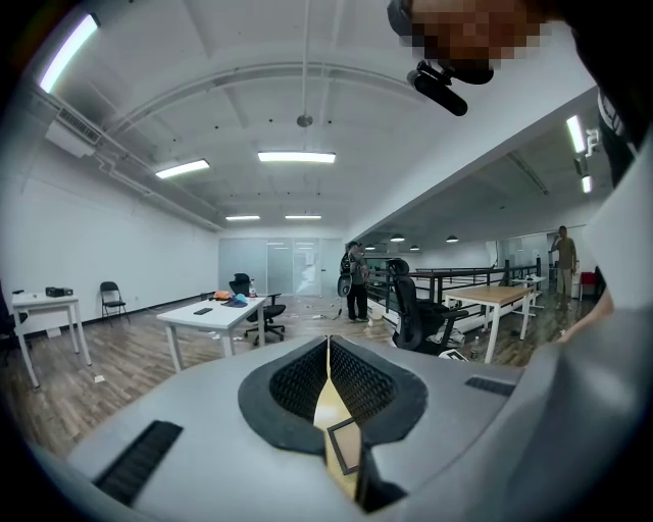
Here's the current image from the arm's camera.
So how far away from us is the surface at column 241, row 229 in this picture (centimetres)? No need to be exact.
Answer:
Around 574 centimetres
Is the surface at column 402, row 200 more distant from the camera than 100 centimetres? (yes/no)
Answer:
Yes
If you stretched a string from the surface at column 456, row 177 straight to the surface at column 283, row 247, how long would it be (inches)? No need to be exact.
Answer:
Around 223 inches
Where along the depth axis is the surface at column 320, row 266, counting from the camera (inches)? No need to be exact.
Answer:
Around 241 inches
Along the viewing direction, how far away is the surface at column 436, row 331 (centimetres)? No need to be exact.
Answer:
Around 107 centimetres
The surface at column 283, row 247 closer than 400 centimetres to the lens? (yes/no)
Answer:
No
